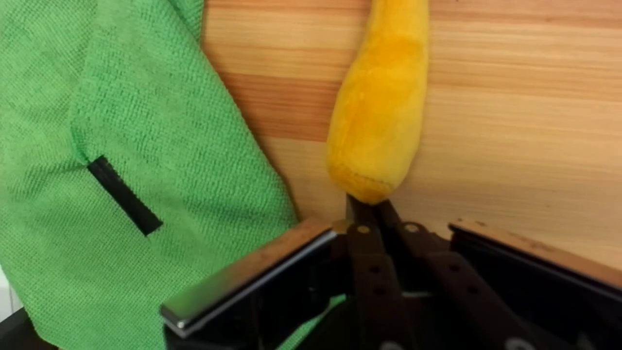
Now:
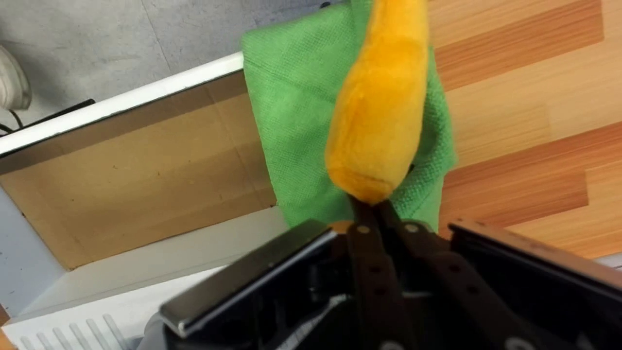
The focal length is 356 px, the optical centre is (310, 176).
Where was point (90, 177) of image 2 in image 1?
out of view
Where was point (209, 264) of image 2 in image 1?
out of view
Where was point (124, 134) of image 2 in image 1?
out of view
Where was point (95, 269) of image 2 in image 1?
out of view
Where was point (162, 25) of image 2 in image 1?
out of view
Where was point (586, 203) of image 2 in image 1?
hidden
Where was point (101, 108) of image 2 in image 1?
out of view
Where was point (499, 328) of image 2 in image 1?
on the gripper
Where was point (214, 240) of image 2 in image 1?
out of view
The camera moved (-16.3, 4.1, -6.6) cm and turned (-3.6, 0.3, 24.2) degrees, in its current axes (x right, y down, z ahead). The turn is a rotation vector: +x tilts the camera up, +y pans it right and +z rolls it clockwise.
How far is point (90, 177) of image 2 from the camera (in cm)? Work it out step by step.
Match in image 1: out of view, so can't triangulate
Depth ≈ 38.9 cm
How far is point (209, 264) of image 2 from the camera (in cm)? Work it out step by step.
Match in image 1: out of view, so can't triangulate
Depth ≈ 34.4 cm
